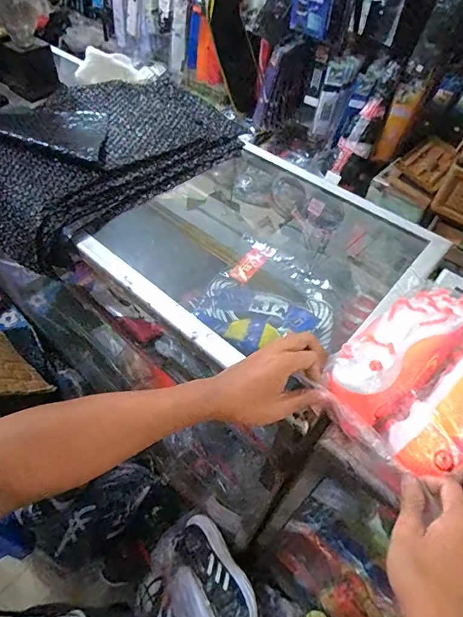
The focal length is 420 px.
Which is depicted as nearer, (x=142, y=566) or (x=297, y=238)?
(x=142, y=566)

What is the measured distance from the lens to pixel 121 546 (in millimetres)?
1188

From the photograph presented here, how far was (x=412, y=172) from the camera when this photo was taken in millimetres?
1718

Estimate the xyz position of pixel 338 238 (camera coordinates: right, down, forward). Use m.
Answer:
(0.616, -0.412, 2.436)

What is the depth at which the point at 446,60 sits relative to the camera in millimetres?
1639

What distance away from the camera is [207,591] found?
3.494ft

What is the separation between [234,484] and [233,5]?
2233mm

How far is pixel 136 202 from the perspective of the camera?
72.4 cm

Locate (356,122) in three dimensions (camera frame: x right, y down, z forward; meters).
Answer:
(0.550, -0.827, 1.818)

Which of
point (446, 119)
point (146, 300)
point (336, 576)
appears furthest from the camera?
point (446, 119)

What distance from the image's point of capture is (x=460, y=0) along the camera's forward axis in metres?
1.486

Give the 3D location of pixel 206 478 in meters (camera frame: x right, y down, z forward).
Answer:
(-0.074, 0.480, 1.222)

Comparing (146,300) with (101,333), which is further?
(101,333)

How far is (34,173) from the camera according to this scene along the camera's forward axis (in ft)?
2.226

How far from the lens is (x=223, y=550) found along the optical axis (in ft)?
3.734

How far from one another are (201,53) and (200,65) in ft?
0.250

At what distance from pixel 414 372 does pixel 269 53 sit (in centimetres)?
197.2

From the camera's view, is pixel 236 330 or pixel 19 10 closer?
pixel 236 330

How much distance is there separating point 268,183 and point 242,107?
53.5 centimetres

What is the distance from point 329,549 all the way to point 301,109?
198.5cm

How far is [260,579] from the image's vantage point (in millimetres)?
1166

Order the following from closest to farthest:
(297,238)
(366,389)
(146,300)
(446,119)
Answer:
1. (366,389)
2. (146,300)
3. (446,119)
4. (297,238)

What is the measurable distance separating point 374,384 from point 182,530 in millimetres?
909
